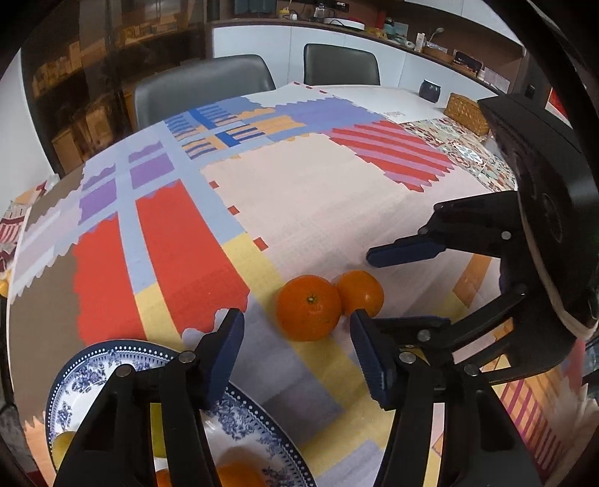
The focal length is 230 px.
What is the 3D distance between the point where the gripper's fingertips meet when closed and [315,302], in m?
0.014

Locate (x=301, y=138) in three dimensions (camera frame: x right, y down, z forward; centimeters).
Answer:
(0.6, -16.9, 30.4)

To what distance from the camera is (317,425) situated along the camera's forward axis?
0.111 metres

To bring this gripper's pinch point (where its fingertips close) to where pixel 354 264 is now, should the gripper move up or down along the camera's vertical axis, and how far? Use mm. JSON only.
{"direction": "up", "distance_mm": 27}

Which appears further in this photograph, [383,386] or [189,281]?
[189,281]

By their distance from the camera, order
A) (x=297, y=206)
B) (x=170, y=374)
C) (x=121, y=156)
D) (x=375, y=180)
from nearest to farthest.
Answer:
(x=170, y=374) < (x=297, y=206) < (x=375, y=180) < (x=121, y=156)

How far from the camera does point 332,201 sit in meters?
0.224

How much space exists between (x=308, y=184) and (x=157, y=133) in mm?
312

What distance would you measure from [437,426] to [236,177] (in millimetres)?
298

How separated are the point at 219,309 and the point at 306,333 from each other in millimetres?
65

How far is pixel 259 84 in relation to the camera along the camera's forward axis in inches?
18.68

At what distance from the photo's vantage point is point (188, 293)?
0.157 metres

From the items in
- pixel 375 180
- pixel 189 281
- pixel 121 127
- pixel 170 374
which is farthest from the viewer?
pixel 121 127

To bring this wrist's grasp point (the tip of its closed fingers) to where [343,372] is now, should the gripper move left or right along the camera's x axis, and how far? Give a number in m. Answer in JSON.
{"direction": "right", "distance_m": 0.030}

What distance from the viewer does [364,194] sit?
235 millimetres

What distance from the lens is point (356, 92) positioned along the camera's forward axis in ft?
1.726

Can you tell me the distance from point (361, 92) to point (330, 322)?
2.229ft

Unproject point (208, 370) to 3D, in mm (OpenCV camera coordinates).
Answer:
(-31, 40, 69)

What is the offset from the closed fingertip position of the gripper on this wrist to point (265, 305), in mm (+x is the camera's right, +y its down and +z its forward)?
(-22, 1, 26)

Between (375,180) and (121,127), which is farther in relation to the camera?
(121,127)

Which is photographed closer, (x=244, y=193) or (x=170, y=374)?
(x=170, y=374)

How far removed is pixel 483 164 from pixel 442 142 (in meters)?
0.113

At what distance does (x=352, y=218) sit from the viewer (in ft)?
0.696

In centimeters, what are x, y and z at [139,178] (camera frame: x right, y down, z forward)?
(-20.6, -10.1, 23.9)

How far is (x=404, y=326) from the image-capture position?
11.1 centimetres

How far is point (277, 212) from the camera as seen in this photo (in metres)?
0.210

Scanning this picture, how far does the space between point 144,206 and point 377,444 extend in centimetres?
29.8
